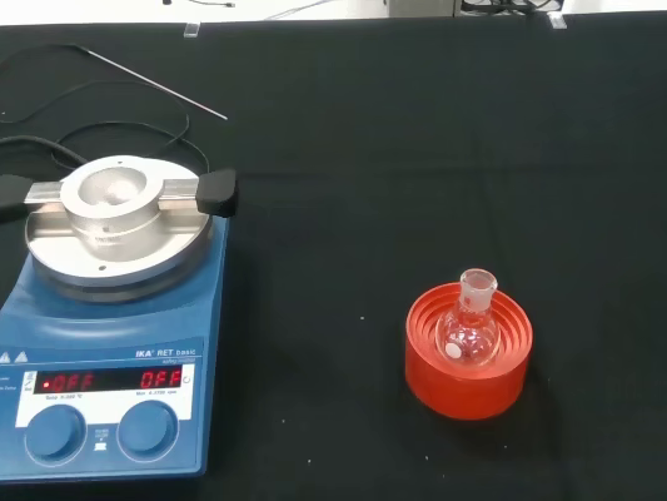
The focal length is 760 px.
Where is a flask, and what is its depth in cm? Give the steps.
Pixel: (469, 328)
Opposite edges: (468, 269), (468, 366)
Size in the image = 366 - 269 = 97 px
Real size ≈ 7.2 cm
Distance from the camera = focal length · real size / size in the image = 760 · 7.2 / 97 = 56.4 cm
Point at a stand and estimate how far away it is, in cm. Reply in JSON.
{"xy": [466, 392], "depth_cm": 55.5}
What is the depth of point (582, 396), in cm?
59.3
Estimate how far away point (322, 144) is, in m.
0.84
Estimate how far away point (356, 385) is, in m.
0.60
